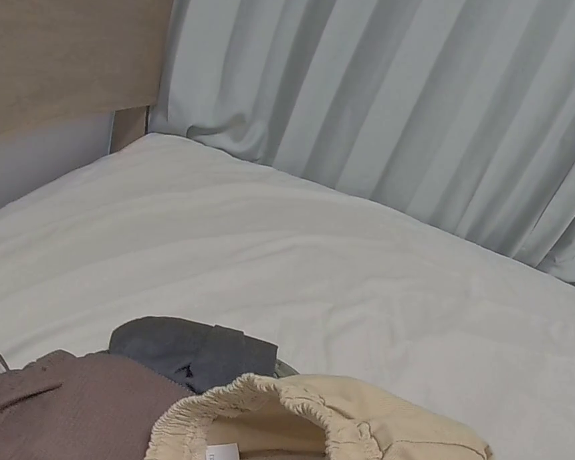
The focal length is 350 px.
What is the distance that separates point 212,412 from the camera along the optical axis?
0.19 m

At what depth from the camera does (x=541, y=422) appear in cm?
34.4

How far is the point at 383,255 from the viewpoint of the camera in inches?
29.09

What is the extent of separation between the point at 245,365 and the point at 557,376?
0.57 meters

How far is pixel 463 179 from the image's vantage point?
3.695 feet

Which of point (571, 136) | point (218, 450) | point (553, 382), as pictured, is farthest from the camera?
point (571, 136)

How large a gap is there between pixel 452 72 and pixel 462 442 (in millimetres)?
1138

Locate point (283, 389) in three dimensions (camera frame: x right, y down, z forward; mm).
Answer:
(-4, 69, 145)

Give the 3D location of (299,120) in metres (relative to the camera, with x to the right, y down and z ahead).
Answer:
(0.029, -0.341, 1.118)

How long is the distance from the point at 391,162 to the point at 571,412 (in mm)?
941

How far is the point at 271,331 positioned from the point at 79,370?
221 millimetres

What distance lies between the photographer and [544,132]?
1018mm

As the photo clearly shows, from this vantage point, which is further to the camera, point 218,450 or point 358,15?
point 358,15

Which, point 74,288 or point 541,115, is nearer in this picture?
point 74,288

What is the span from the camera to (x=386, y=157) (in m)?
1.14

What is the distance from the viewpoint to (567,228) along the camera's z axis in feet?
3.78

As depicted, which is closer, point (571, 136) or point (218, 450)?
point (218, 450)

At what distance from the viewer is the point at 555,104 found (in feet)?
3.21

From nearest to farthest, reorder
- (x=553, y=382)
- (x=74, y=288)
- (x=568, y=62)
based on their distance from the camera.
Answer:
(x=74, y=288)
(x=553, y=382)
(x=568, y=62)

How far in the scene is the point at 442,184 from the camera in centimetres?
114.1

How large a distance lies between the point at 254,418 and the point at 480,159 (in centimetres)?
116.7

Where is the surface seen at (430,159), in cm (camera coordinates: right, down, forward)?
(45.4, -25.1, 110.4)

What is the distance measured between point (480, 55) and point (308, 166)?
65.0cm
